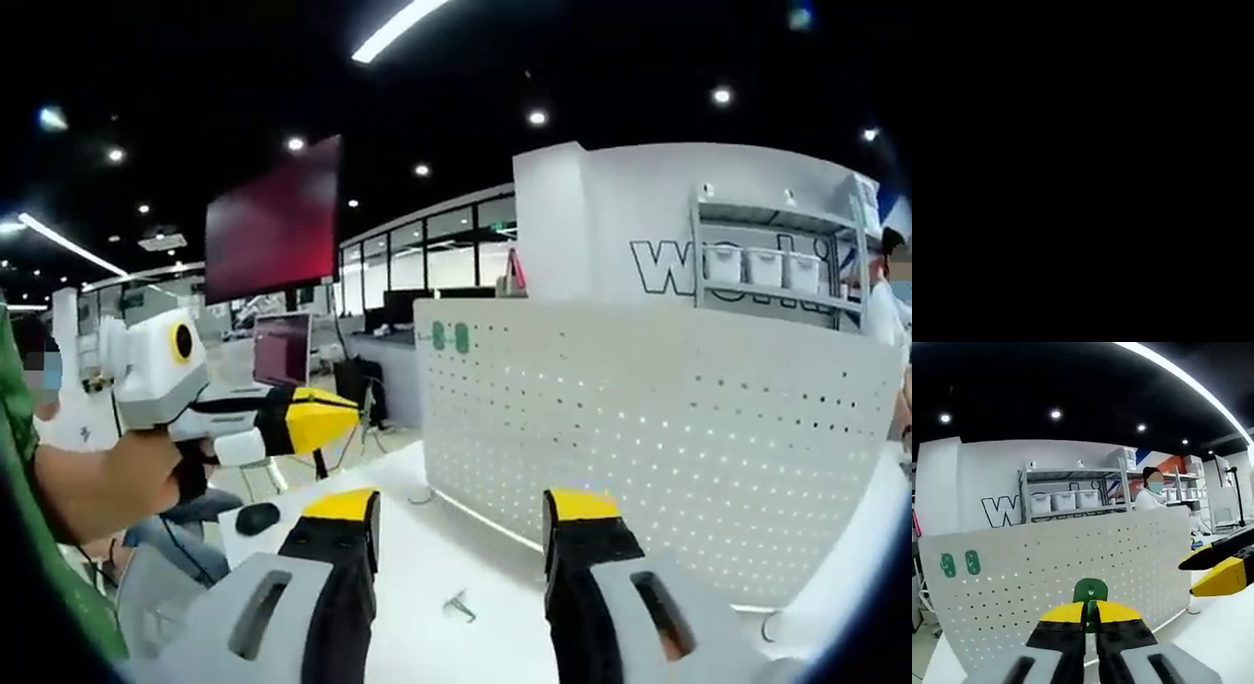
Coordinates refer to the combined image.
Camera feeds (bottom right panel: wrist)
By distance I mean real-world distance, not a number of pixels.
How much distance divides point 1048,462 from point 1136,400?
1.826 metres

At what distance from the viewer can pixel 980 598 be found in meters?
0.270

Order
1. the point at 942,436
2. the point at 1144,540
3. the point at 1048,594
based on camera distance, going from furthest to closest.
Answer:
the point at 942,436
the point at 1144,540
the point at 1048,594

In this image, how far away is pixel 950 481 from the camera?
6.498ft

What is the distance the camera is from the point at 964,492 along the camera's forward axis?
7.487ft

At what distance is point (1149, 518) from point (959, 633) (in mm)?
517

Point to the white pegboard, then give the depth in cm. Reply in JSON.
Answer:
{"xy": [1064, 572], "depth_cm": 34.4}

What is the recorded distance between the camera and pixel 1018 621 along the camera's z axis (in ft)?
0.966

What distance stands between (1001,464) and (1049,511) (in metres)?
1.171

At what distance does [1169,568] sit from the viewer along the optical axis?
0.468 m

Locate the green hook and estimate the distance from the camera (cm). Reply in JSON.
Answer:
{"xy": [1091, 590], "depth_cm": 12.0}

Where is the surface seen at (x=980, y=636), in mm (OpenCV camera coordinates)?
(-207, 246, 256)

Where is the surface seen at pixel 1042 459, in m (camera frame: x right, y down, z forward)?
(-0.660, -0.872, 2.865)

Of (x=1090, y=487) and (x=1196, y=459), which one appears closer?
(x=1090, y=487)

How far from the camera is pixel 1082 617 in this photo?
8.8cm

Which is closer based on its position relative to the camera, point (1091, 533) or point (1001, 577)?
point (1001, 577)

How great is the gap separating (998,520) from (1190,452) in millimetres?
5055

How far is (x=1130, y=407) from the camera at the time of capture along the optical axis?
2.685 m

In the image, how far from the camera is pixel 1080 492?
2.423m
